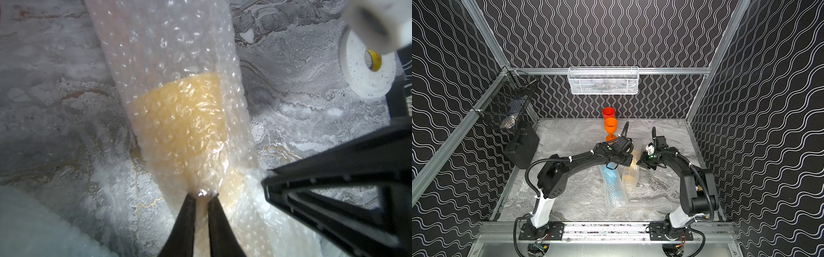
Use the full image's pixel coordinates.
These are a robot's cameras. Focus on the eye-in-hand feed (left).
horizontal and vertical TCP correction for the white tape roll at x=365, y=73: 263 mm to the right / 50 mm up.
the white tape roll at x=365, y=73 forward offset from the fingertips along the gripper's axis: 180 mm.
